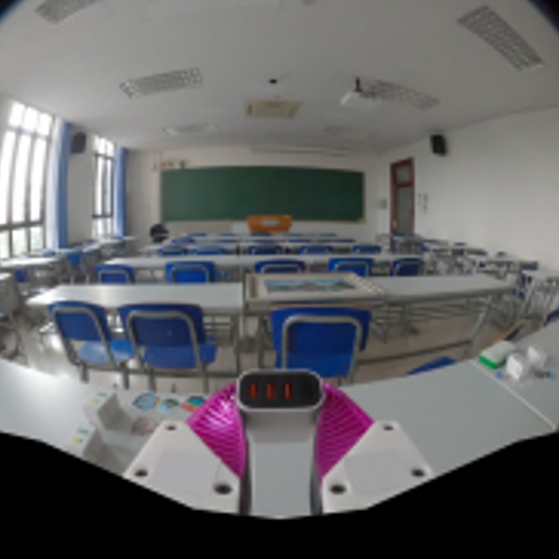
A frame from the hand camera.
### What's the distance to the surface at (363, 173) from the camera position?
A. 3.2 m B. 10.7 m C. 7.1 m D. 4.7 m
C

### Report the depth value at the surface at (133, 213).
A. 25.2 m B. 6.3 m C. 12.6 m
B

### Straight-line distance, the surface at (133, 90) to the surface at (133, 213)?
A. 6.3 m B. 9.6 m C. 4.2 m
C

